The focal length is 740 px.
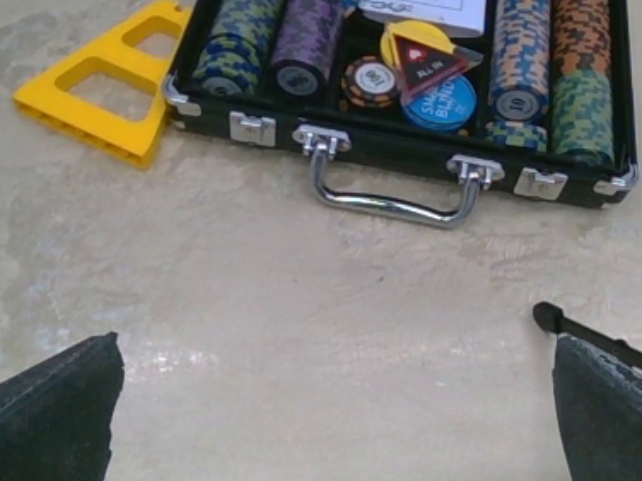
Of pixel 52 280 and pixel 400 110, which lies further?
pixel 400 110

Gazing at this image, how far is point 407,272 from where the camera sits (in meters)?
0.44

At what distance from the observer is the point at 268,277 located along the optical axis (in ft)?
1.43

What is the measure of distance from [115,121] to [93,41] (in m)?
0.07

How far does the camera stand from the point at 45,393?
0.381 ft

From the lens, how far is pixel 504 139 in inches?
17.38

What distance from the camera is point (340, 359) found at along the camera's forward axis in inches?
16.21

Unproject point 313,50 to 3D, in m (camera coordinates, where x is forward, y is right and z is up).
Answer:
(0.468, -0.004, 0.121)

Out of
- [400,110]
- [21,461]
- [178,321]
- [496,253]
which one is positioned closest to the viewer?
[21,461]

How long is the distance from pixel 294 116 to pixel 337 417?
0.18 meters

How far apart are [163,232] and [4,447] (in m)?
0.35

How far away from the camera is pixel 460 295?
0.43 meters

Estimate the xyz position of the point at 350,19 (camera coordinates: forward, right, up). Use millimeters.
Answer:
(509, 22, 154)

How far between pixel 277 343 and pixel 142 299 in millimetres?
81

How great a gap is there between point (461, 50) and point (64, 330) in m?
0.31

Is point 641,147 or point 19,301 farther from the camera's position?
point 641,147

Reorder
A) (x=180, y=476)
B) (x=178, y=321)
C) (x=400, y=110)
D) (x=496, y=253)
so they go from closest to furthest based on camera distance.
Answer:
(x=180, y=476) < (x=178, y=321) < (x=496, y=253) < (x=400, y=110)

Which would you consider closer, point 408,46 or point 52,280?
point 52,280

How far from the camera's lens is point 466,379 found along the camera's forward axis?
1.344 feet

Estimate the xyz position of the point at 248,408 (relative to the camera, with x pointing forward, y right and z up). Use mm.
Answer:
(396, -38, -89)

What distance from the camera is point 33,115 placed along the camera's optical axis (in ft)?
1.57

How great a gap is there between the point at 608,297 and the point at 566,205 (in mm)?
68

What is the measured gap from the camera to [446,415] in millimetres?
399
